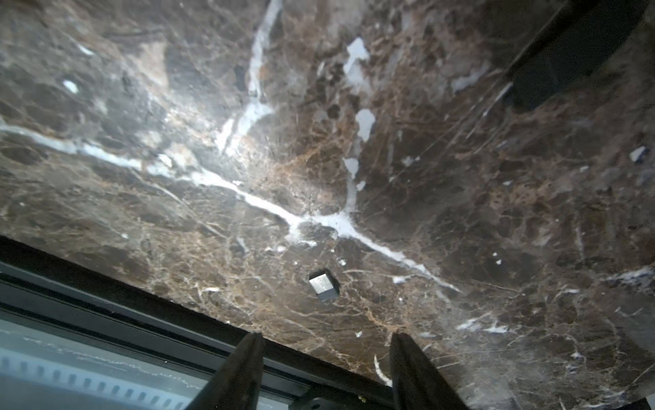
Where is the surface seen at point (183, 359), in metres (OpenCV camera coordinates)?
(-0.114, 0.112, 0.186)

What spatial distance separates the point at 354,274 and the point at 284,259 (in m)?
0.05

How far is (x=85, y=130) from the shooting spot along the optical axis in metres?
0.10

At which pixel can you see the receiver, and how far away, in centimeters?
[322,284], 14.5 centimeters

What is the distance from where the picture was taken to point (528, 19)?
86mm

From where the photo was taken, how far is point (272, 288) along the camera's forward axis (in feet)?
0.50

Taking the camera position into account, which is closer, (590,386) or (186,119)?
(186,119)

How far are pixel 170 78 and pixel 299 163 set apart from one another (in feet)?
0.20

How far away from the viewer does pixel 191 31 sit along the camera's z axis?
0.09 m

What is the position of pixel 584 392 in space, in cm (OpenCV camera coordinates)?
(27.8, 18.0, 24.4)

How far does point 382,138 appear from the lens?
0.349 ft

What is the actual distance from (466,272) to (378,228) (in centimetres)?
7.1

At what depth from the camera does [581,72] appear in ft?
0.30

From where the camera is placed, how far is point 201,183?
0.375 feet

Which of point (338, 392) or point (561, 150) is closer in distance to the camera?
point (561, 150)

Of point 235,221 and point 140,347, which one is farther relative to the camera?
point 140,347

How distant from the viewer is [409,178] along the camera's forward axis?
117 mm

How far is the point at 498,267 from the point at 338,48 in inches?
6.07
